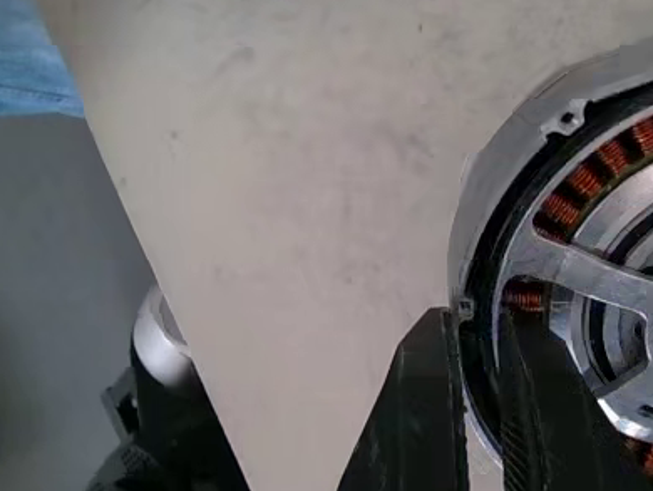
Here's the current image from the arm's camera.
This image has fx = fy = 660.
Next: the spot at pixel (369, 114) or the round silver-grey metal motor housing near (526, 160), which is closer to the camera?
The round silver-grey metal motor housing near (526, 160)
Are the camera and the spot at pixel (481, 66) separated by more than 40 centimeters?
No
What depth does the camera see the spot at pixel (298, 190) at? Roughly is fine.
23 centimeters
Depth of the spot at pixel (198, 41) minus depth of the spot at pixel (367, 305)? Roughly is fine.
3 centimeters
